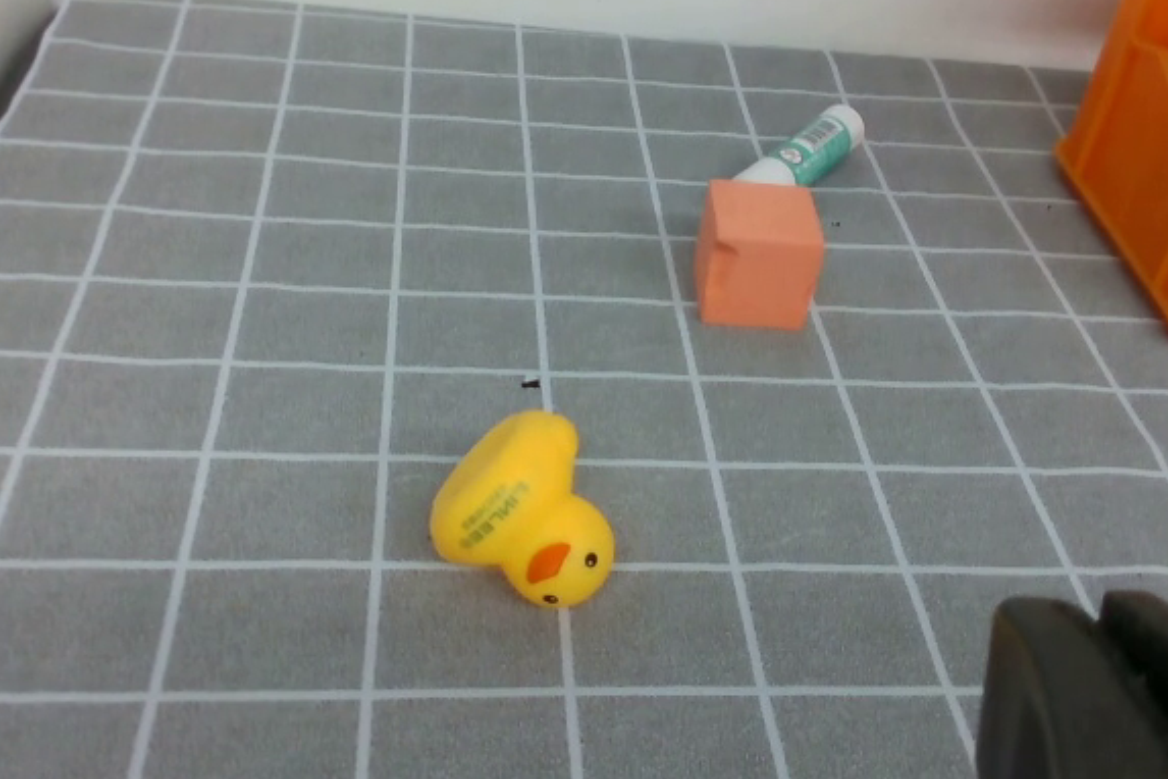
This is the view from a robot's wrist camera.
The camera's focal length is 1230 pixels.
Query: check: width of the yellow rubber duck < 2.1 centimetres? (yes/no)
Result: no
